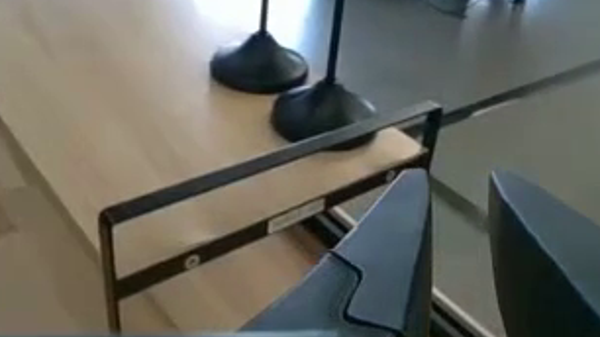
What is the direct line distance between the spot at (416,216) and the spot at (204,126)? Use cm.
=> 32.3cm
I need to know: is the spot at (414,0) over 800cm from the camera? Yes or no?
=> no
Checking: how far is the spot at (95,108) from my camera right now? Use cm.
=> Somewhere near 40.5cm.
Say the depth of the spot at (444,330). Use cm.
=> It's 45.5cm away.
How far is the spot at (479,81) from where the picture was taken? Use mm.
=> Roughly 2710mm.
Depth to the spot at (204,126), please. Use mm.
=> Estimated at 398mm.
